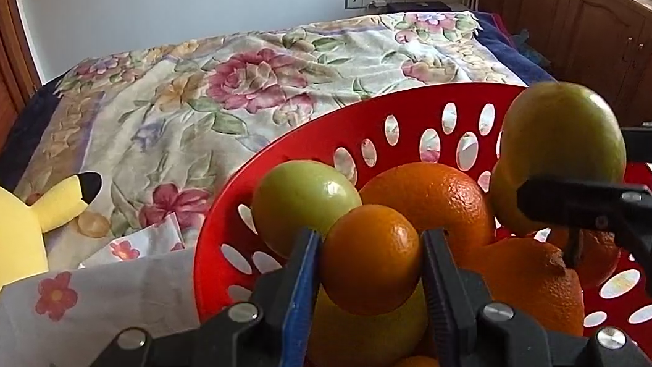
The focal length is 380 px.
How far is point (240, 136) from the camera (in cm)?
74.4
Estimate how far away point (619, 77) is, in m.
1.244
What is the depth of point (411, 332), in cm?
13.6
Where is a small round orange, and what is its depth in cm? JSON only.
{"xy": [371, 259], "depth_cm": 10.0}
